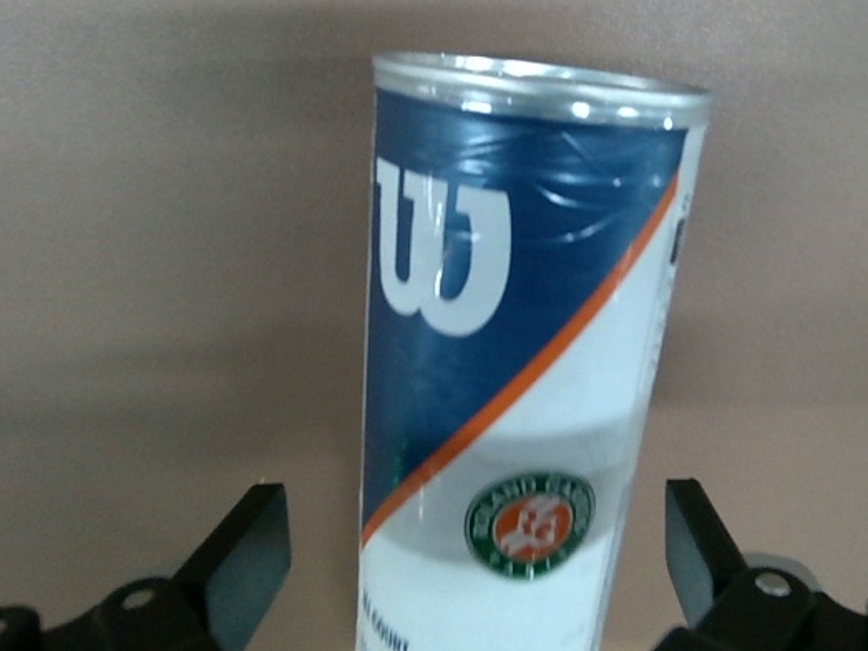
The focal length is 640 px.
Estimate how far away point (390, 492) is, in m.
0.15
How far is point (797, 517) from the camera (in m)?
0.23
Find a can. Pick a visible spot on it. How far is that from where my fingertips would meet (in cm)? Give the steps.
Where the fingertips would meet: pixel (477, 492), depth ~ 16.4 cm
Can: pixel (525, 356), depth ~ 12.5 cm
Ahead = object depth - fingertip depth = 12.5 - 16.4 = -3.9 cm
Right of the fingertips ~ 1.2 cm
Down from the fingertips ~ -4.1 cm
Total distance = sqrt(ahead**2 + right**2 + down**2) = sqrt((-3.9)**2 + 1.2**2 + (-4.1)**2) = 5.8 cm
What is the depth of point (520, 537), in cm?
14.1
